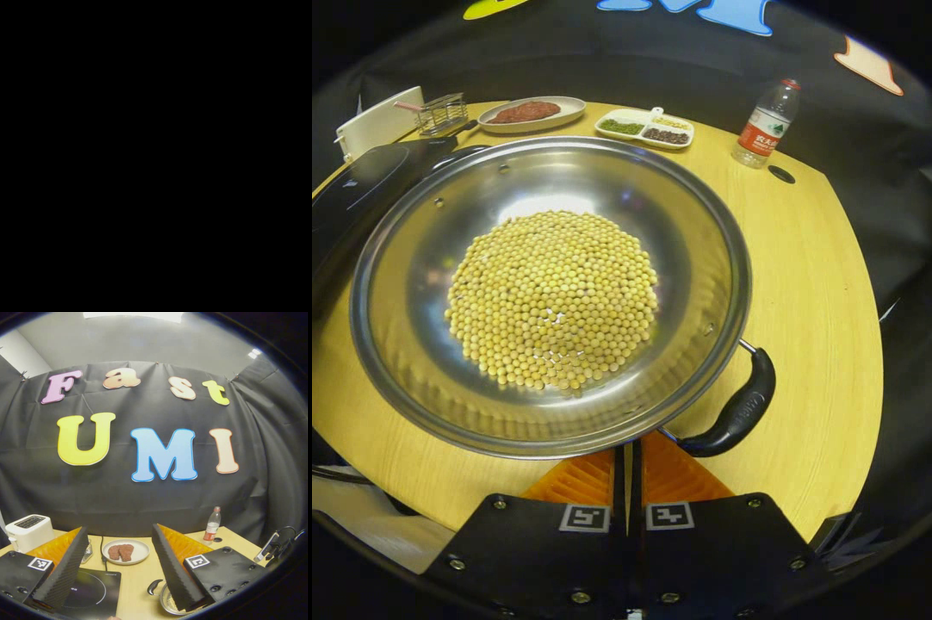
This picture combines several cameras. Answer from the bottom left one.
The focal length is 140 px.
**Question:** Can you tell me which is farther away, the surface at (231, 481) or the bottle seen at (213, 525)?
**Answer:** The surface at (231, 481).

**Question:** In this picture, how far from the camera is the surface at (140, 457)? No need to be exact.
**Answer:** 72 cm.

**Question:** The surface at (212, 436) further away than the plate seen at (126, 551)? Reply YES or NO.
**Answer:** YES.

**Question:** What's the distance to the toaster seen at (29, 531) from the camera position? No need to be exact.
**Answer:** 29 cm.

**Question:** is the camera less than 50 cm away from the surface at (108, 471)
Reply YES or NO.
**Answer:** NO.

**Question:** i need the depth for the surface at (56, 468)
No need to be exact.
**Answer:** 60 cm.

